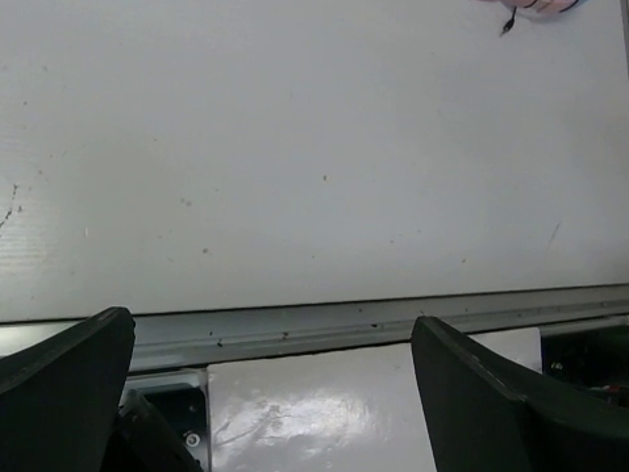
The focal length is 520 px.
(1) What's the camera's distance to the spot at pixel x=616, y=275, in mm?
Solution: ~724 millimeters
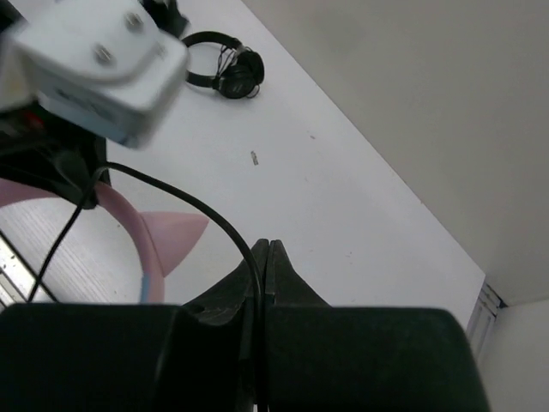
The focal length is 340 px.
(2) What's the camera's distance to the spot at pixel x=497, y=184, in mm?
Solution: ~687 millimeters
